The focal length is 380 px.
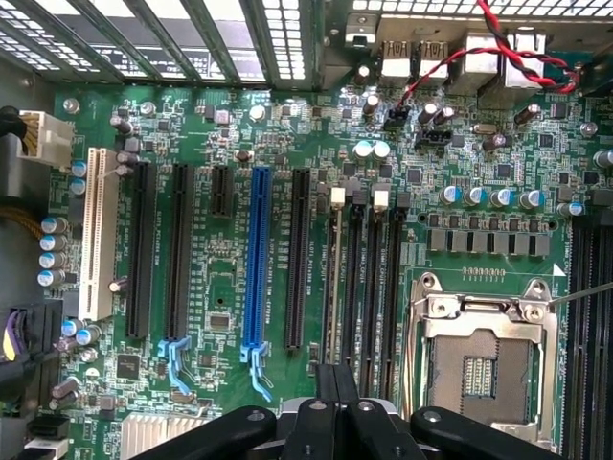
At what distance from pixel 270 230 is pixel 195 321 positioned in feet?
0.204

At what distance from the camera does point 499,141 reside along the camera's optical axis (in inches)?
7.21

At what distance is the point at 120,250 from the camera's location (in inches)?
7.81

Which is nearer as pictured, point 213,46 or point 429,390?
point 213,46

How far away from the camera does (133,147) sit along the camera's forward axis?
7.82 inches

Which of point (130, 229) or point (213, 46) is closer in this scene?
point (213, 46)

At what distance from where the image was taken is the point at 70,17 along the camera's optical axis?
5.58 inches

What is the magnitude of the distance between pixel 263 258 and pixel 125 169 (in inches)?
3.29

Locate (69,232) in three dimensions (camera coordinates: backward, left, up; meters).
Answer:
(-0.199, 0.126, 0.001)

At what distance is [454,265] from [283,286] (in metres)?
0.089

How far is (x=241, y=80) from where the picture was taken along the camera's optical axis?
0.633 ft

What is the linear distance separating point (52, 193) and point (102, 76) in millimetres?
68

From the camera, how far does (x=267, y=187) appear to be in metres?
0.192

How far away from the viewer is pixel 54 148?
18.6 cm

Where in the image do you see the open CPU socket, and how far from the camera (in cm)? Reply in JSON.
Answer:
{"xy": [479, 368], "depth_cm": 19.1}

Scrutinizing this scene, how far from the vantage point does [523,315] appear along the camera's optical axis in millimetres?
188

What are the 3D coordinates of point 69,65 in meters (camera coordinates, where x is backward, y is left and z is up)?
(-0.182, 0.116, 0.083)

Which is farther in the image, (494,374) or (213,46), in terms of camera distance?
(494,374)
